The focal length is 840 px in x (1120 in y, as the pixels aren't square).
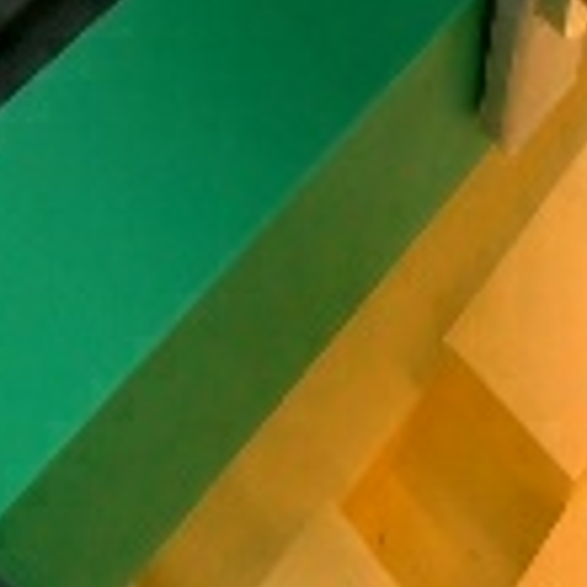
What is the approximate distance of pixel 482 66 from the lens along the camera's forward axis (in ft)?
0.42

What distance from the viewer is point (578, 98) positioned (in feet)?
0.64

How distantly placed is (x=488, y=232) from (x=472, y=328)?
0.082 feet

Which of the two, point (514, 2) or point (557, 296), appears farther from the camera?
point (557, 296)

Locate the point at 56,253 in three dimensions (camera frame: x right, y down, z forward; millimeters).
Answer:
(-28, -4, 104)

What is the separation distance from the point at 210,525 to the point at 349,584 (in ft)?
0.11

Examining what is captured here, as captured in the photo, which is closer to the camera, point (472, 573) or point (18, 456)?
point (18, 456)

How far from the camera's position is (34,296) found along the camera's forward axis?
10.2cm

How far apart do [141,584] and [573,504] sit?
0.274 ft

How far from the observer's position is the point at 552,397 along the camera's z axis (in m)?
0.16

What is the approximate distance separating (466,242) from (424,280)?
0.47 inches

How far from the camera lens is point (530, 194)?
18.9 cm

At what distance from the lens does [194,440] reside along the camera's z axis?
0.390 ft

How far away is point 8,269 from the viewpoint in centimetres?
10.4

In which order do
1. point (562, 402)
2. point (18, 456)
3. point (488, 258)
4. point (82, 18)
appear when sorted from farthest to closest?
point (82, 18)
point (488, 258)
point (562, 402)
point (18, 456)

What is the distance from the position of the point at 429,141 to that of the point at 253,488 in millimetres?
73

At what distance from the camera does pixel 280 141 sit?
0.353ft

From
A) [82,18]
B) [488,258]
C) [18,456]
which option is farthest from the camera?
[82,18]

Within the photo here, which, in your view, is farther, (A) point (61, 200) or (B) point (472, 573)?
(B) point (472, 573)

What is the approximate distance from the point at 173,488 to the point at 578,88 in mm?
128

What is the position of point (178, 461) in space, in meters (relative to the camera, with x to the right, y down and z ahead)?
(-0.015, 0.017, 0.118)

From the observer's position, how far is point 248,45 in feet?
0.37

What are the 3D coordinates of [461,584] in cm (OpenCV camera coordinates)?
(3.5, 4.5, 17.7)
